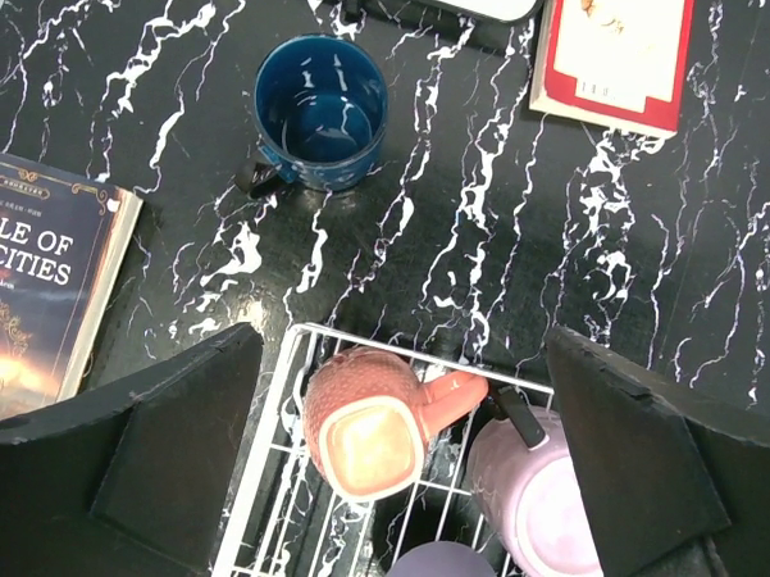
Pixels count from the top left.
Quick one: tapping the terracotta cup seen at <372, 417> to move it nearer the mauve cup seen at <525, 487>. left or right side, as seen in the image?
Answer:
left
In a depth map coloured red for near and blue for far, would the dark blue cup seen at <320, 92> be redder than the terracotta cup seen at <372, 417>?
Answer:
no
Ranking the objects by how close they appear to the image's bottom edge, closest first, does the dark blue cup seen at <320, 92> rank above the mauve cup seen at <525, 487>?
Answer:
no
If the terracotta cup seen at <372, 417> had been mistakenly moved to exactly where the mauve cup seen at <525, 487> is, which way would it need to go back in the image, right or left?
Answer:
left
